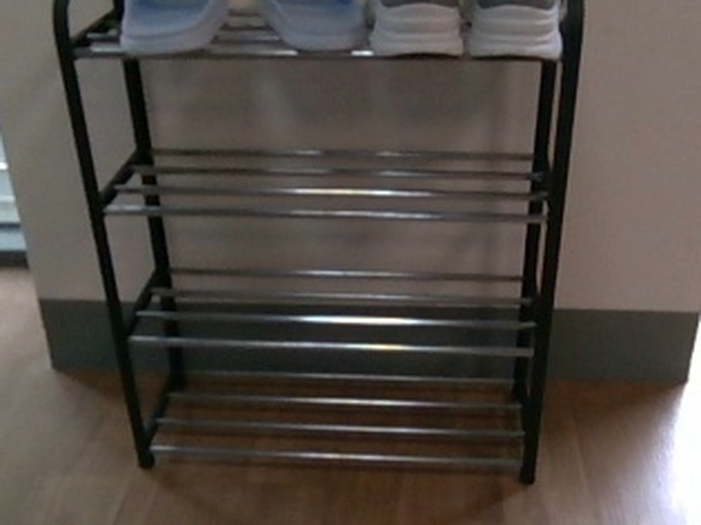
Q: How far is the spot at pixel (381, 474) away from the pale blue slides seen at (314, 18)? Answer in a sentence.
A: The distance separating the spot at pixel (381, 474) and the pale blue slides seen at (314, 18) is roughly 21.6 in.
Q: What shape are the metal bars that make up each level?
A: Long, thin and straight rods
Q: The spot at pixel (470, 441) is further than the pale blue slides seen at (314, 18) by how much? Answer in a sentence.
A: With the pale blue slides seen at (314, 18) set to zero depth, the spot at pixel (470, 441) sits at 9.8 in.
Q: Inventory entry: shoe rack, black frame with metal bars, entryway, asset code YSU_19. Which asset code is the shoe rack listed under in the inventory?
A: The shoe rack is listed under asset code YSU_19.
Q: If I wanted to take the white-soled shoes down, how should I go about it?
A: Grip both shoes together around their sides and lift them straight up off the bars before pulling them away.
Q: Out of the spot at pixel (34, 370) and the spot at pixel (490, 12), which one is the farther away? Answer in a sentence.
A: Depth comparison of the spot at pixel (34, 370) and the spot at pixel (490, 12): the farther is the spot at pixel (34, 370).
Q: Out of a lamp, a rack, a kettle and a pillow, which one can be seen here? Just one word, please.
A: Rack
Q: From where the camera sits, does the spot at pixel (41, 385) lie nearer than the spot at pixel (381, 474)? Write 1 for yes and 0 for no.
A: 0
